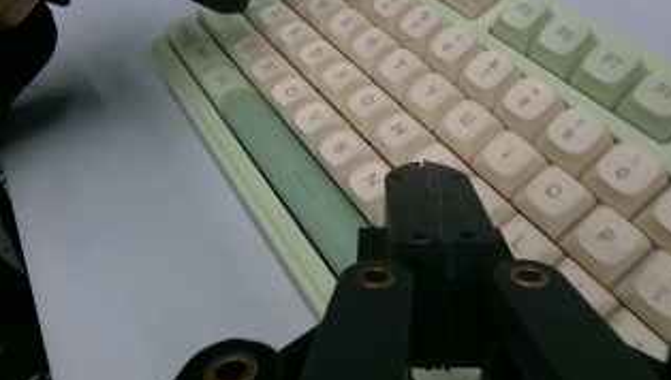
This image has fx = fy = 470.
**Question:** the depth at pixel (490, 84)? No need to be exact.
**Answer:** 15 cm

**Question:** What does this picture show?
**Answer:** A black gripper is held over a cream and green computer keyboard on a pale surface.

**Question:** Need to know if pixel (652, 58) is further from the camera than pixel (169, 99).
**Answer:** no

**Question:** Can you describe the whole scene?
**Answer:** A keyboard with cream letter keys, a green space bar and a light green case sits at an angle on a pale, smooth surface. A black gripper with its jaws together reaches in from the bottom of the view, covering some of the keys. Other dark objects are partly visible along the left side and at the top.

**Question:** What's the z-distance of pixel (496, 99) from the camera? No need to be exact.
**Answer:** 15 cm

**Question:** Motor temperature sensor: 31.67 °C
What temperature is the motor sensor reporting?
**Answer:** 31.67 °C

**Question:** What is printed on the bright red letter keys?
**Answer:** The letter keys are cream, not red; they have letters on them.

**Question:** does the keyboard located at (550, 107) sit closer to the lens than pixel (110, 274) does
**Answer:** yes

